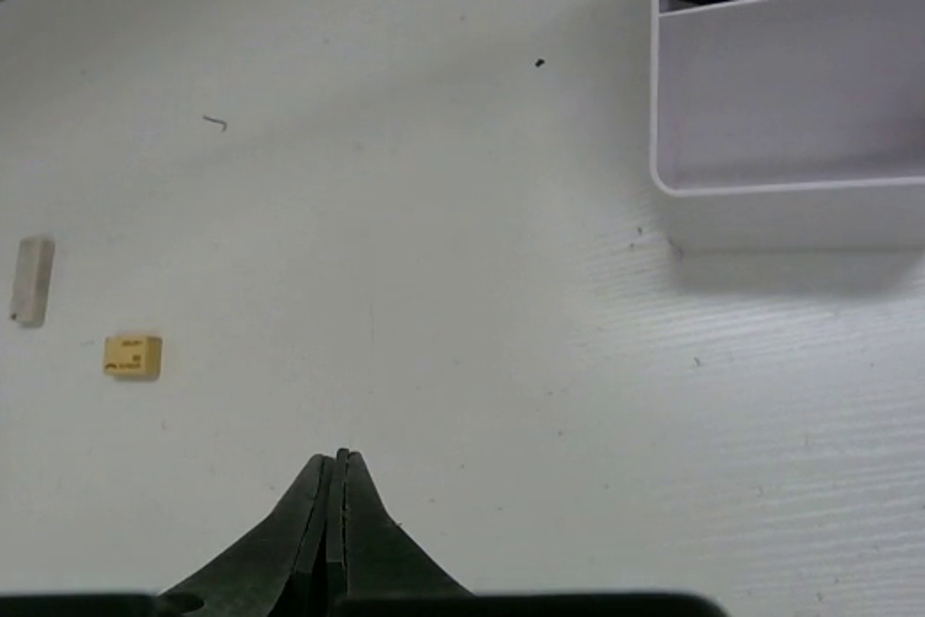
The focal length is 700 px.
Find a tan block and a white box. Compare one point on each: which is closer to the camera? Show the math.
Tan block: pixel (132, 355), depth ≈ 39.3 cm
White box: pixel (785, 107), depth ≈ 23.5 cm
Depths: 23.5 < 39.3
Answer: white box
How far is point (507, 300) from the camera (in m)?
0.31
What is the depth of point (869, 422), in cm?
24.6
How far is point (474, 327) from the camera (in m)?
0.32
